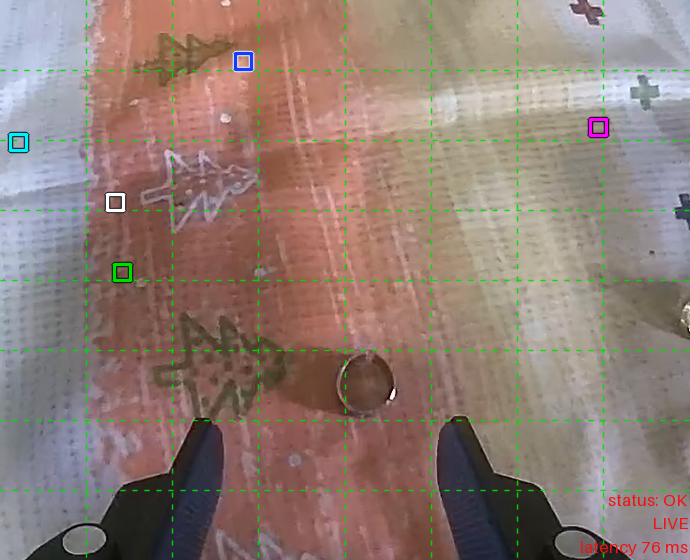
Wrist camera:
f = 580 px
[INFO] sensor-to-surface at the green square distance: 181 mm
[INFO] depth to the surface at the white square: 191 mm
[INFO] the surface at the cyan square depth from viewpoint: 196 mm
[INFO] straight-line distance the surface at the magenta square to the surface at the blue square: 146 mm
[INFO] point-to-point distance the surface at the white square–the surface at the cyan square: 55 mm
